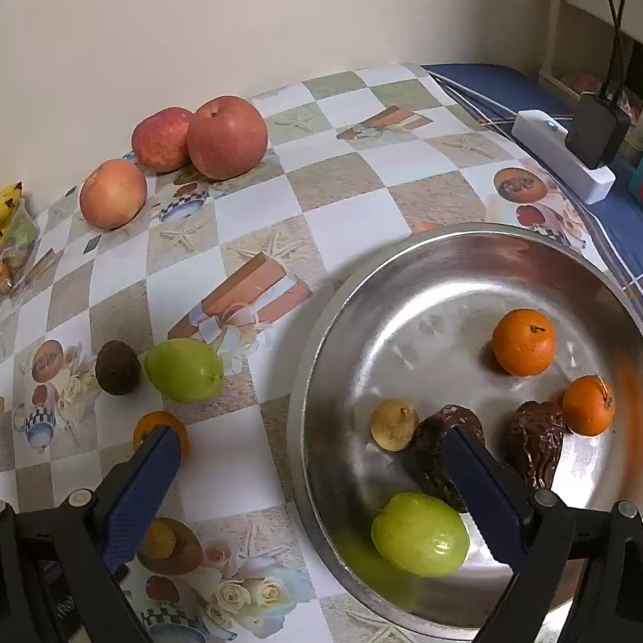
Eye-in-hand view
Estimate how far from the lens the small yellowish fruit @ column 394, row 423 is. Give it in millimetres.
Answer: ~159 mm.
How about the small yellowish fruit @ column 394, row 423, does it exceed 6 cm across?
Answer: Nope.
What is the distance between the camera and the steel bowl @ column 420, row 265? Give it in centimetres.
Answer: ~19.0 cm.
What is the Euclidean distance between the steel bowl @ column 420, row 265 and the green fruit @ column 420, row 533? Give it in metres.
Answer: ~0.146 m.
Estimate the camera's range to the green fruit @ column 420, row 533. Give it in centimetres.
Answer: ~12.3 cm.
